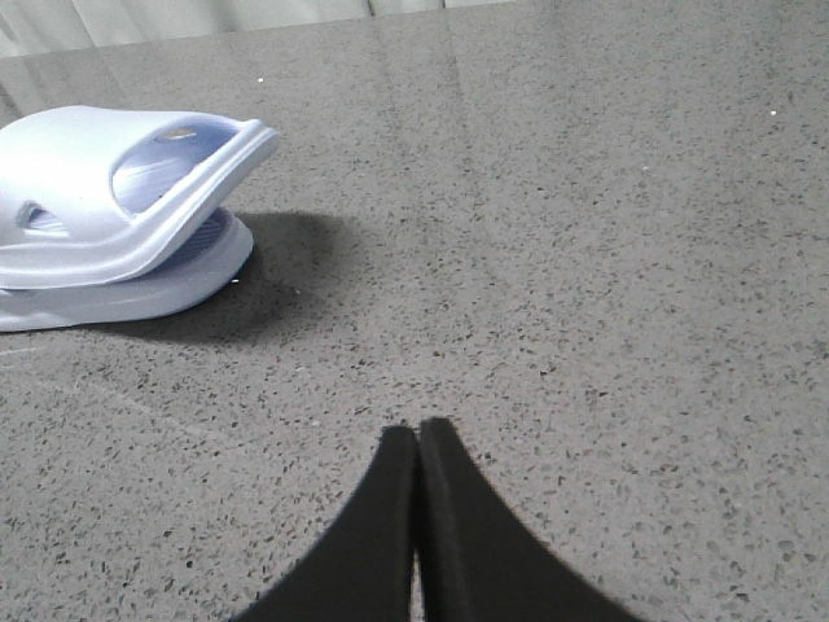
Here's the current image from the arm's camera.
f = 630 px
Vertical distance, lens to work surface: 19 cm.
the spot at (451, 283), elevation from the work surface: 0 cm.
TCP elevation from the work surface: 9 cm.
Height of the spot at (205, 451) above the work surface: 0 cm.
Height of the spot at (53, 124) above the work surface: 10 cm.
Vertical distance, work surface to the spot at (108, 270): 6 cm.
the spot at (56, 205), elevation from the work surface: 8 cm.
